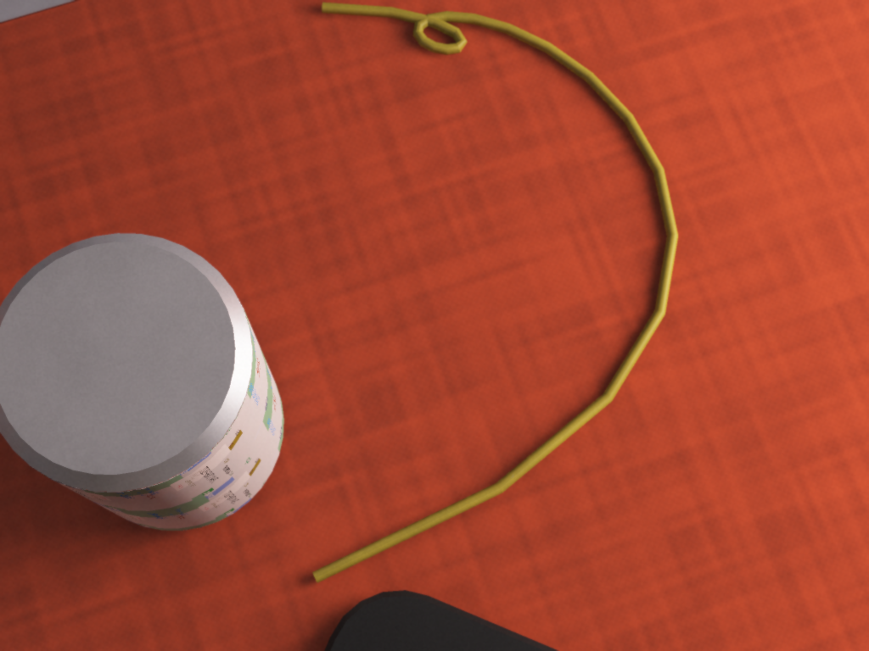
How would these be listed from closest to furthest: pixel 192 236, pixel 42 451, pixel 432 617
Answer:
pixel 42 451 → pixel 432 617 → pixel 192 236

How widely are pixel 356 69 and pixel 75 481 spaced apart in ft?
0.717

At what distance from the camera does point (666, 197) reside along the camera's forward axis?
471 mm

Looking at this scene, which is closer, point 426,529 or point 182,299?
point 182,299

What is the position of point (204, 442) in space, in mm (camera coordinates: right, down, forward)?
(-63, 32, 337)

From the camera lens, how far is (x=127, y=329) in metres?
0.342

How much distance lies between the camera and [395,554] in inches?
17.21

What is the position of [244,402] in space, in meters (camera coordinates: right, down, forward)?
(-0.053, 0.021, 0.345)

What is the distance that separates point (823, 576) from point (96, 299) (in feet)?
0.881

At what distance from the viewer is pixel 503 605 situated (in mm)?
434

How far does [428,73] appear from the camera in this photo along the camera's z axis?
487mm

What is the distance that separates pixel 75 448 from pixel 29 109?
19.4 centimetres

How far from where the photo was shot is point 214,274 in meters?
0.350

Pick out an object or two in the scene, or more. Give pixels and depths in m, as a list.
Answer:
- can (138, 381): 0.339 m

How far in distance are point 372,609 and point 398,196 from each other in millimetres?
155

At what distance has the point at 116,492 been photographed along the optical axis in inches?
13.24

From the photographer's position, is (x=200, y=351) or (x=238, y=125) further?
(x=238, y=125)

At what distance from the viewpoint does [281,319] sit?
1.504ft
